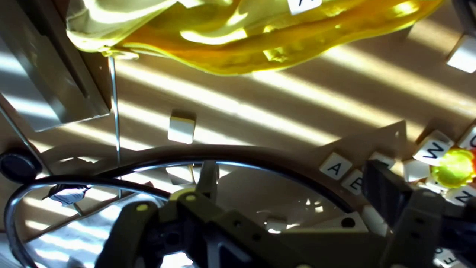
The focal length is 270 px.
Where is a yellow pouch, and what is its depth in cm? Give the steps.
Position in the image: (230, 44)
Opposite edges: (68, 37), (369, 37)
Size in pixels = 369 − 68 = 301 px
Physical size ≈ 17.2 cm
Distance from the camera = focal length × physical size ÷ size in pixels = 270 × 17.2 ÷ 301 = 15.4 cm
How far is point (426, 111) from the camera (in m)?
0.194
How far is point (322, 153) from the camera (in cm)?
21.5
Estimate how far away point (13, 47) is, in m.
0.144
